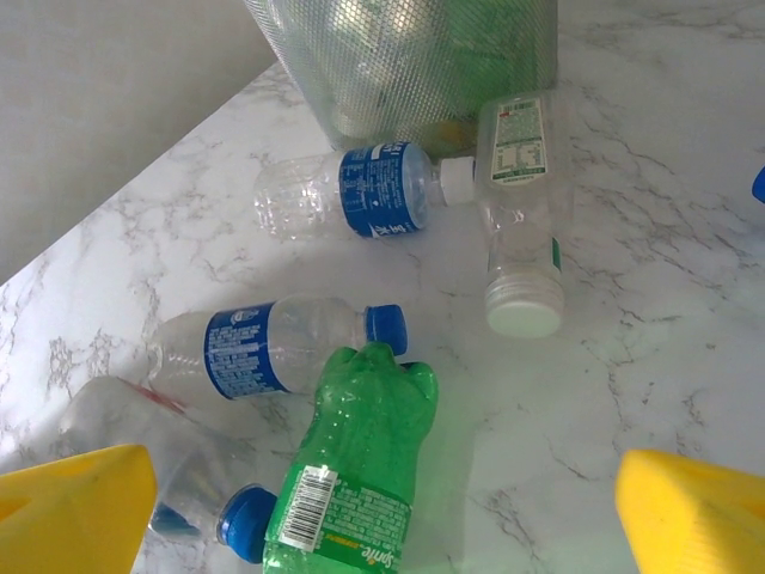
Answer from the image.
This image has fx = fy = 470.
Judging sizes from this photo as if everything were the same distance away, would you overestimate or underestimate the size of the green bottle at (343,507) relative to the labelled bottle at (378,190)?

overestimate

After applying np.flipud to the image, which would appear higher, the labelled bottle at (378,190) or the green bottle at (343,507)?

the green bottle

